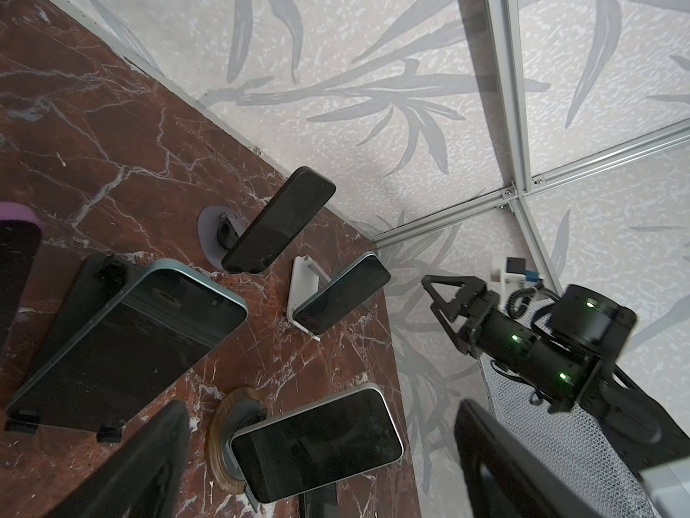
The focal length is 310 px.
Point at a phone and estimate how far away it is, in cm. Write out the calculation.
Position in the image: (331, 440)
Opposite edges: (242, 473), (392, 417)
Span in pixels = √((392 - 242)² + (473 - 417)²) = 160 px
Physical span ≈ 14.7 cm
Depth = focal length · physical span / span in pixels = 310 · 14.7 / 160 = 28.5 cm
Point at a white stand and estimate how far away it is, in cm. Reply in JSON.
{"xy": [307, 273], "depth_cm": 52.8}
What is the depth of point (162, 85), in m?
0.393
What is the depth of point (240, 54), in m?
0.418
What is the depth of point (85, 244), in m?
0.270
